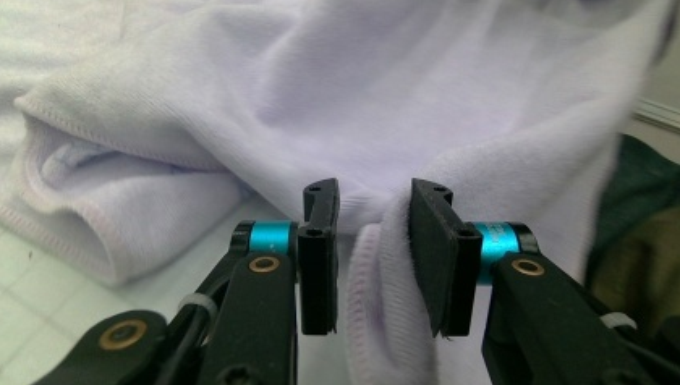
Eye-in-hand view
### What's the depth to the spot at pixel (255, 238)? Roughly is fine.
3 in

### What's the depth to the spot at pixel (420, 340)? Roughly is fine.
4 in

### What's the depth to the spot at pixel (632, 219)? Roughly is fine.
11 in

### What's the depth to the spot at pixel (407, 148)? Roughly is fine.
7 in

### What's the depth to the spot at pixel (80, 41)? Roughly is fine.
9 in

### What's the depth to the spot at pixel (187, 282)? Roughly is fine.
6 in

